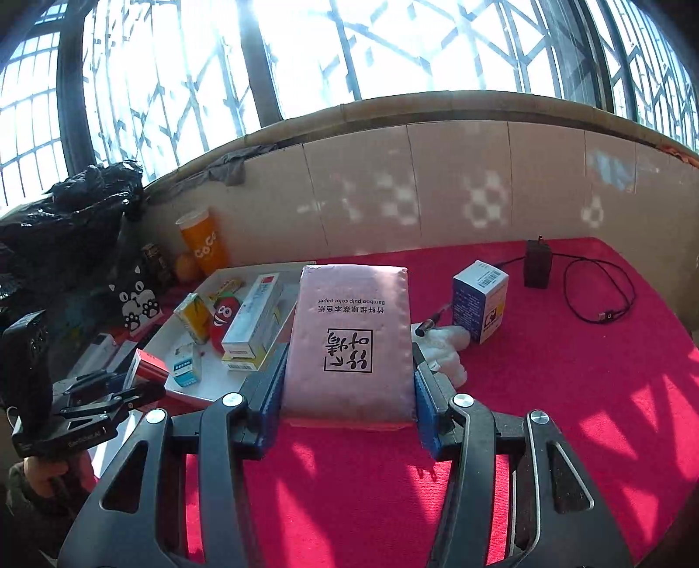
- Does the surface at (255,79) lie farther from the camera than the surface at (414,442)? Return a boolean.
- true
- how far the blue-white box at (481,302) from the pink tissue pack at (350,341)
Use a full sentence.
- As the crow flies, the blue-white box at (481,302) to the pink tissue pack at (350,341) is 0.218 m.
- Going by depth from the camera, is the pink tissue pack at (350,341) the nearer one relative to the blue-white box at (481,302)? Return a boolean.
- true
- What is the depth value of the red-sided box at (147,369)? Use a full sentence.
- The distance from the camera to the red-sided box at (147,369) is 0.180 m.
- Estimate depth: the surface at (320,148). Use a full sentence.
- The depth of the surface at (320,148) is 0.462 m.
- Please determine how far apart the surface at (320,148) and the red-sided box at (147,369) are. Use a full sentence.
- The estimated distance from the red-sided box at (147,369) to the surface at (320,148) is 0.454 m.
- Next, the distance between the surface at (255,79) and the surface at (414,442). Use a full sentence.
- The real-world distance between the surface at (255,79) and the surface at (414,442) is approximately 0.767 m.
